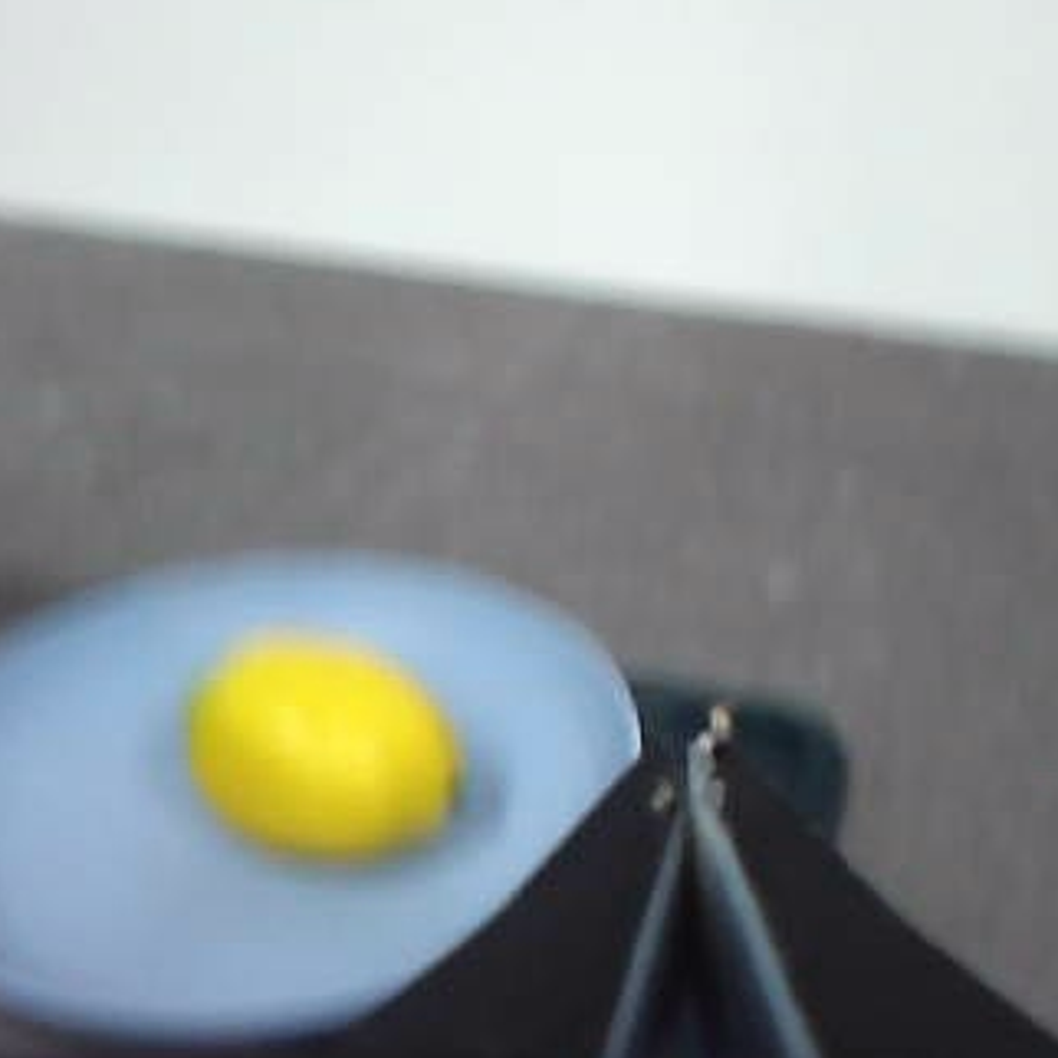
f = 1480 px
Q1. how far the small yellow lemon at x=326, y=747 from the round light-blue plate at x=11, y=842
Reply in plain English.
A1. The real-world distance between the small yellow lemon at x=326, y=747 and the round light-blue plate at x=11, y=842 is approximately 94 mm.

Q2. What's the small yellow lemon at x=326, y=747's width? Reply in plain English.
A2. The physical width of the small yellow lemon at x=326, y=747 comes out to 68 mm.

Q3. How far into the scene is the small yellow lemon at x=326, y=747, counting from the camera? Reply in plain English.
A3. Measured from the camera, the small yellow lemon at x=326, y=747 is 374 mm away.

